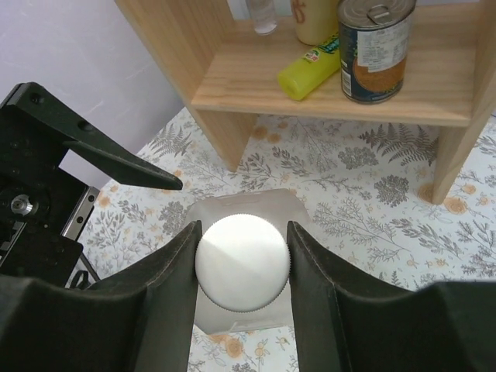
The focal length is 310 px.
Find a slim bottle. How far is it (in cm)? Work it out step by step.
Location: (266, 26)
Edges: (252, 18), (275, 12)
Size in the image = √((275 - 252)² + (18 - 12)²) = 24 px
True size ≈ 3.6 cm
Depth = focal length × true size / size in the image = 310 × 3.6 / 24 = 46.5 cm
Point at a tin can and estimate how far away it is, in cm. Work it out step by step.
Location: (374, 26)
Edges: (340, 51), (407, 51)
Size in the image = 407 - 340 = 67 px
True size ≈ 6.8 cm
Depth = focal length × true size / size in the image = 310 × 6.8 / 67 = 31.5 cm
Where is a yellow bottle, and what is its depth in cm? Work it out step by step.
Location: (307, 73)
Edges: (305, 55), (324, 81)
Size in the image = √((324 - 305)² + (81 - 55)²) = 32 px
True size ≈ 4.1 cm
Depth = focal length × true size / size in the image = 310 × 4.1 / 32 = 39.7 cm
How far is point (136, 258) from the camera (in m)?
0.628
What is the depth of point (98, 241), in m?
0.680
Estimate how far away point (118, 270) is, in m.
0.628
